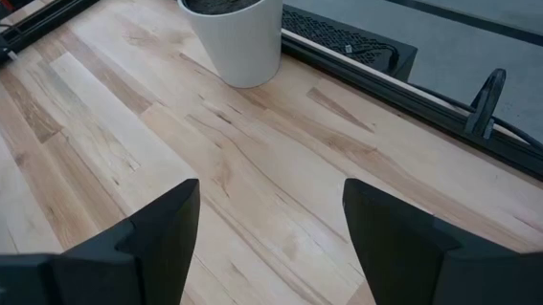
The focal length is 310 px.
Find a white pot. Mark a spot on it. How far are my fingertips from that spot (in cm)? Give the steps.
Where the fingertips would meet: at (273, 190), depth: about 10.9 cm
White pot: at (239, 33), depth: about 36.7 cm
Forward = object depth - fingertip depth = 36.7 - 10.9 = 25.8 cm
Right of the fingertips: about -1.4 cm
Down from the fingertips: about -13.9 cm
Total distance = sqrt(forward^2 + right^2 + down^2) = sqrt(25.8^2 + (-1.4)^2 + (-13.9)^2) = 29.3 cm
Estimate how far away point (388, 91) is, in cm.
39.3
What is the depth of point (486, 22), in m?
1.586
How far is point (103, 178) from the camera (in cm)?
42.1
